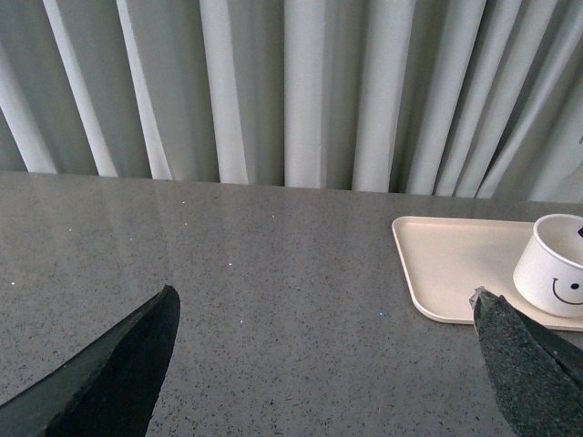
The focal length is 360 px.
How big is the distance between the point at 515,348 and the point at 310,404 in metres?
0.277

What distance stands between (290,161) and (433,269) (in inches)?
12.69

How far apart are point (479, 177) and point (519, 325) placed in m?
0.655

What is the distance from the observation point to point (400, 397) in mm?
329

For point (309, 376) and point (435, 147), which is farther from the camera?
point (435, 147)

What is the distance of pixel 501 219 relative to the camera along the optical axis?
60.4 cm

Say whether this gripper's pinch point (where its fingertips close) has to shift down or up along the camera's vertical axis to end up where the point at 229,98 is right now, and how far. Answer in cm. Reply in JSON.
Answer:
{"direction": "up", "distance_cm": 22.9}

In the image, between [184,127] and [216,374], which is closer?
[216,374]

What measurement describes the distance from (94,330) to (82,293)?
7.1cm

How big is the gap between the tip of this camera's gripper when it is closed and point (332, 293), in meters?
0.353

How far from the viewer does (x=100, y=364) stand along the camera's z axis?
69 mm

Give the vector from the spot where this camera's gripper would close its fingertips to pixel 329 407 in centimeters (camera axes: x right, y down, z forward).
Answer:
(2.6, 14.2, 21.9)

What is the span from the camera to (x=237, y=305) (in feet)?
1.402

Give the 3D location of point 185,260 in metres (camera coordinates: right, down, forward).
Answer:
(-0.144, 0.051, 0.500)

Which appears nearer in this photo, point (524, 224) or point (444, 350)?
point (444, 350)

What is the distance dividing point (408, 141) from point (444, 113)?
0.088 meters

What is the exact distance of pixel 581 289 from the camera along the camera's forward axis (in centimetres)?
37.3

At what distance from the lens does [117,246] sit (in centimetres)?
53.0

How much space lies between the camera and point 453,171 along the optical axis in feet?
2.141

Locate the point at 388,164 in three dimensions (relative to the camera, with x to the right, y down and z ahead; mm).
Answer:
(178, -108, 661)

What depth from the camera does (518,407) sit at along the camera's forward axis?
0.266 feet

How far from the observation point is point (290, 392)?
0.332 m

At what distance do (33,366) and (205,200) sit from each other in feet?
1.195

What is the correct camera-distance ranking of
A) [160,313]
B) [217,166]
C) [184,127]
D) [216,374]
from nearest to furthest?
[160,313] → [216,374] → [184,127] → [217,166]

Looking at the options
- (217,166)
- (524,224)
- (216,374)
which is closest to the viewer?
(216,374)

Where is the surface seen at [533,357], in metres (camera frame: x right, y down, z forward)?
(0.051, 0.028, 0.076)

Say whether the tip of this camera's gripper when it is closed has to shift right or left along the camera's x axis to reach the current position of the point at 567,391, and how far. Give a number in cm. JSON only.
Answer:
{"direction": "right", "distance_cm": 4.4}
